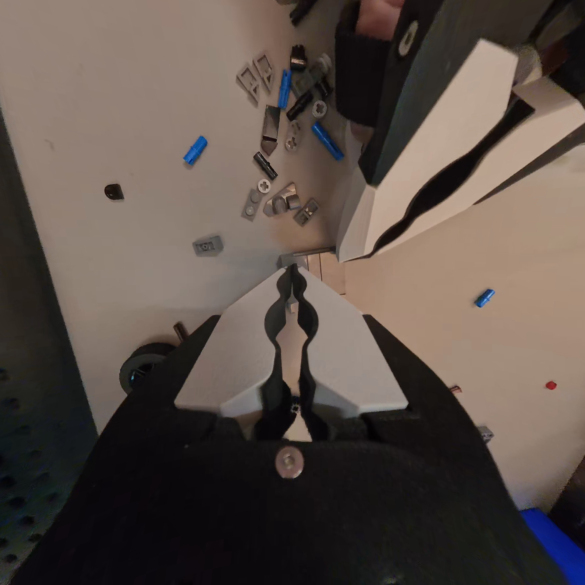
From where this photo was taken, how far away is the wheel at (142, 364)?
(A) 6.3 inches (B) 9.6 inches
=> (A)
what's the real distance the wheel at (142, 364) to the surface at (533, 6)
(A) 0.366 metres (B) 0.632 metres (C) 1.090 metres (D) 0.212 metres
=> (D)
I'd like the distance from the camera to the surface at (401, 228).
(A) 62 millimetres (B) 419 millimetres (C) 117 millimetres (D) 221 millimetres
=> (C)
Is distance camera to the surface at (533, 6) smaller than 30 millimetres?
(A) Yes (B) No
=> (B)
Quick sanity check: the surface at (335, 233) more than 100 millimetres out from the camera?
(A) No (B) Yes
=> (B)
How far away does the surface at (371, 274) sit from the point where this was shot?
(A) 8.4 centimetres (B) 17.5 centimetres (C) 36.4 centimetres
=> (B)
